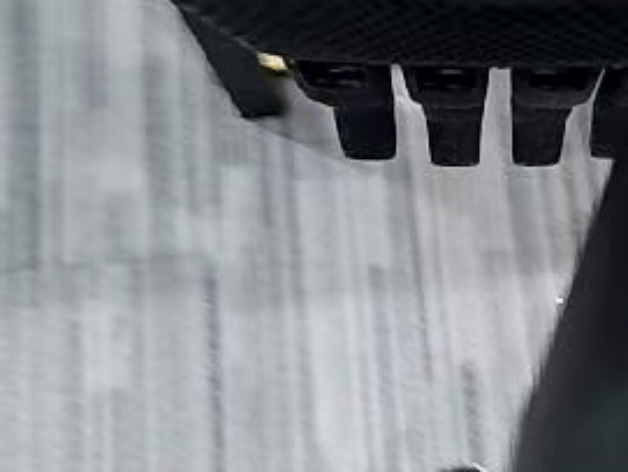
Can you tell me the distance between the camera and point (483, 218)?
0.64 metres

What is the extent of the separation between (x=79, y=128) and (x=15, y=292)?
153 mm

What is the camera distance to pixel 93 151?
0.71 m

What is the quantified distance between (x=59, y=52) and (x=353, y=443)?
1.468ft

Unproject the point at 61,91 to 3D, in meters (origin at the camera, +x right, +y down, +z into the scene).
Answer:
(-0.217, -0.130, 0.728)

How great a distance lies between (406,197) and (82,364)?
1.005 ft

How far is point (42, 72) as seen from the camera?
73.4 cm

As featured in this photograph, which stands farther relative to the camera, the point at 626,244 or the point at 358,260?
the point at 358,260

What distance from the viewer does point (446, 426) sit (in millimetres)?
605

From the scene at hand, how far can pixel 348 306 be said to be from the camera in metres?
0.64

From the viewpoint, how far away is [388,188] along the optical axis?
2.180 ft

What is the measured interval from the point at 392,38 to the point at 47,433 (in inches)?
25.47

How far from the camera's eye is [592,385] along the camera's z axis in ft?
0.19

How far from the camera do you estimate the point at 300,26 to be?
0.07m

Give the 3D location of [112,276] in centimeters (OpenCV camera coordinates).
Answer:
(-16.5, 3.6, 68.0)

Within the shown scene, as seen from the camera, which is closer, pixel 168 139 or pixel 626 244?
pixel 626 244

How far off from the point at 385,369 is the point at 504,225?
17.1 cm

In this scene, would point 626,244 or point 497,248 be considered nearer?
point 626,244

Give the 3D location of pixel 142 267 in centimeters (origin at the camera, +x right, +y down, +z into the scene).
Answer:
(-14.1, 2.8, 67.9)

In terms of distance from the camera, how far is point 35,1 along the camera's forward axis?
0.75 metres

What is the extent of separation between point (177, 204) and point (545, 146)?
0.56m
